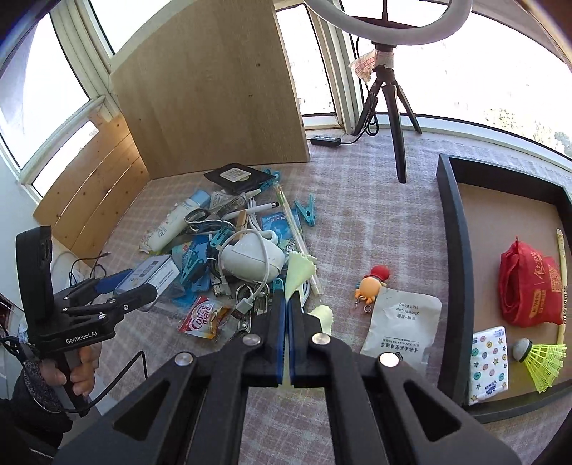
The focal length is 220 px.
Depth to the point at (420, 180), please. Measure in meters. 0.305 meters
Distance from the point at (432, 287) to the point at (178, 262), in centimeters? 35.5 centimeters
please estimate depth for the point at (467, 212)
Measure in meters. 0.242 meters
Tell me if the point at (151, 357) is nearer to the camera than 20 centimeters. No
